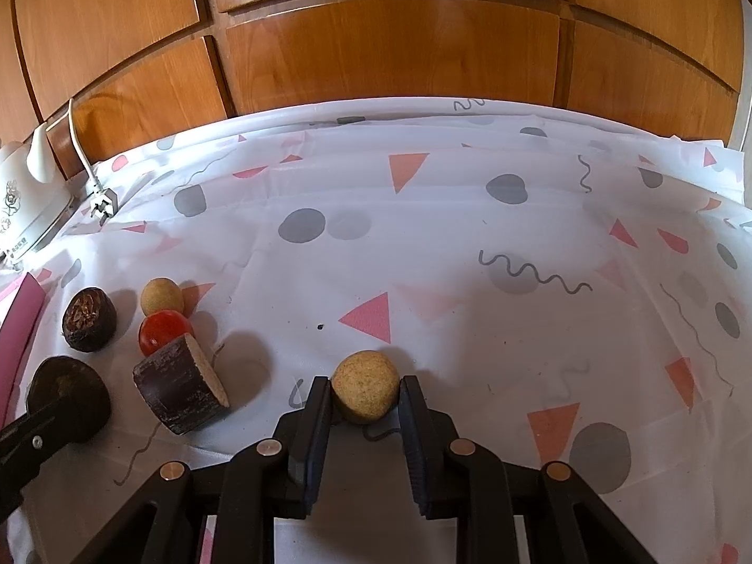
- Using clock directions with 12 straight ahead, is the patterned cloth at x=576, y=285 nearer 9 o'clock or 3 o'clock for someone behind the camera facing the same way?
= 3 o'clock
- Which side should I shove the patterned cloth at x=576, y=285 from, right or left, so it slides out of the frame across the more distant side edge?
= right
